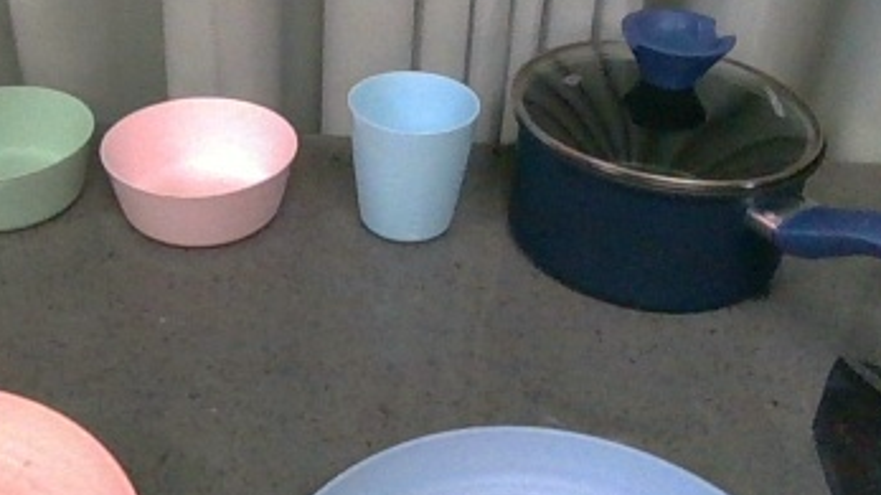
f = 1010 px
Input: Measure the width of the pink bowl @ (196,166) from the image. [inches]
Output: 4.4 in
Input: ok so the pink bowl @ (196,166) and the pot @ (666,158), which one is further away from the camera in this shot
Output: the pink bowl
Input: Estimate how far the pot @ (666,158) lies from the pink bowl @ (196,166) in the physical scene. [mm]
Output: 284 mm
